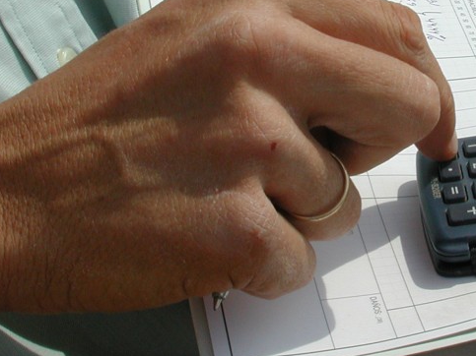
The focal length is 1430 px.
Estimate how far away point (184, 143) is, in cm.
39.9
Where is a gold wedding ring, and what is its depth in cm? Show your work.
Pixel: (338, 200)
Edge pixels: (311, 221), (347, 167)
Span in pixels = sqrt((347 - 311)^2 + (221 - 167)^2) = 65 px
Real span ≈ 1.9 cm
Depth = focal length * real span / span in pixels = 1430 * 1.9 / 65 = 41.8 cm
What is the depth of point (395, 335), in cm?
41.2
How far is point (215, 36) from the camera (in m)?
0.40
